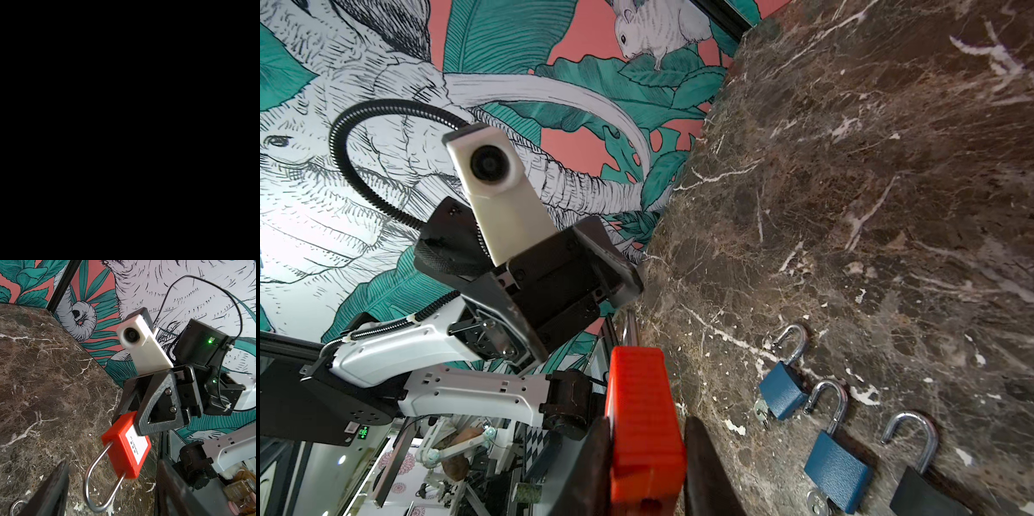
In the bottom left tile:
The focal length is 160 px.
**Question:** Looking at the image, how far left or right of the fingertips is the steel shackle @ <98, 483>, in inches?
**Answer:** Left 1.0in.

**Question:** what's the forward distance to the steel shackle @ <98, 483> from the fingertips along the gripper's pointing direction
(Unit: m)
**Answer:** 0.142m.

